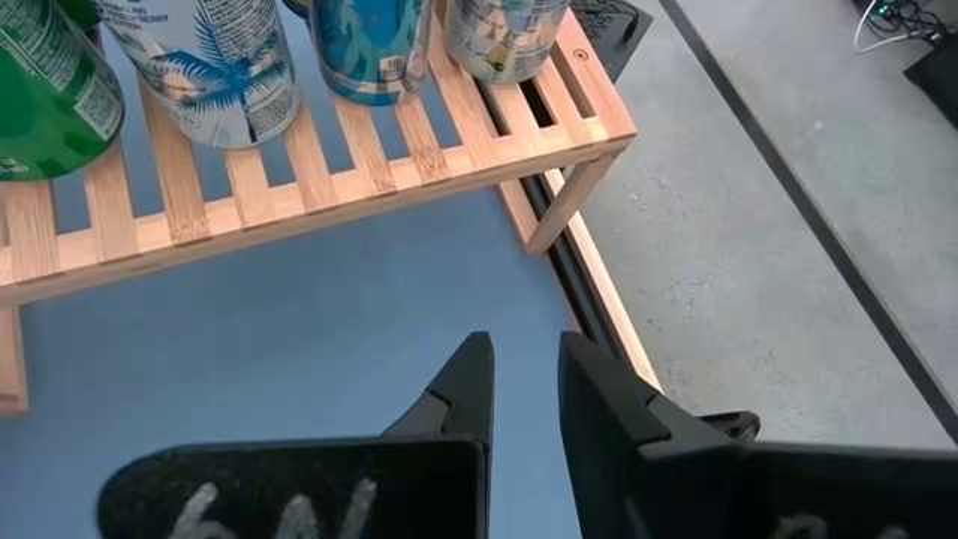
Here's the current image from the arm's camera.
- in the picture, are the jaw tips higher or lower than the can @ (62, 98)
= lower
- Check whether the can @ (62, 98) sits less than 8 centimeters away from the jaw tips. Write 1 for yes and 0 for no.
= 0
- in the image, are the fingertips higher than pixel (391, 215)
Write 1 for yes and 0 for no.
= 0
